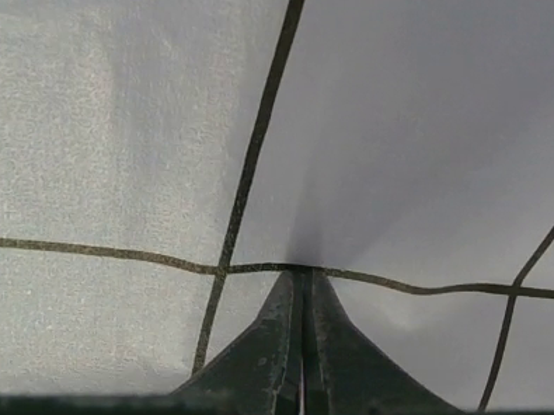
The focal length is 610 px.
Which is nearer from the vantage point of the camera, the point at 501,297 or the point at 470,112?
the point at 470,112

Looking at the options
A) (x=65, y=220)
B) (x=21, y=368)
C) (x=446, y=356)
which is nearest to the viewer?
(x=65, y=220)

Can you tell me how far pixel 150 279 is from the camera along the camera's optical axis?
0.494ft

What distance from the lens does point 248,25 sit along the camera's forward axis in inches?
4.50

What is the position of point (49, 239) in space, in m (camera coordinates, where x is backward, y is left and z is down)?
(-0.139, 0.051, 0.007)

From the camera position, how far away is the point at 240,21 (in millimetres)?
114

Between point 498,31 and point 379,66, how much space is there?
0.025m

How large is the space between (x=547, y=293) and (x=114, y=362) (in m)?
0.125

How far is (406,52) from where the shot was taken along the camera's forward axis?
0.121 m

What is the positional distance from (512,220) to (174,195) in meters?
0.086

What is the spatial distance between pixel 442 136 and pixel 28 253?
98mm

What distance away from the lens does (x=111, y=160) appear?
5.08 inches

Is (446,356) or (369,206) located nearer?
(369,206)

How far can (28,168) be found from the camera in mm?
127

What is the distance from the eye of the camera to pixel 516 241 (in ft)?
0.518

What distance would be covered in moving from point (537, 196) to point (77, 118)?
11.0 cm

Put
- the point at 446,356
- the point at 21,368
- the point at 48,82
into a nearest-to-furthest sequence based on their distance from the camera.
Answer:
the point at 48,82, the point at 21,368, the point at 446,356

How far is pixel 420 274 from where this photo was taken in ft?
0.528

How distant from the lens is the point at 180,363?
17.1 centimetres

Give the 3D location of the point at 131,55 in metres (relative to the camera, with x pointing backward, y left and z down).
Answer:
(-0.115, 0.027, -0.029)

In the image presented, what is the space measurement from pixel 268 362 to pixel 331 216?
2.48 inches

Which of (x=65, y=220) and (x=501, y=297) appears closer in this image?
(x=65, y=220)

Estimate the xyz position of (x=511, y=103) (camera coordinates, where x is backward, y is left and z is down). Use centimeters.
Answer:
(-13.1, -5.2, -2.3)
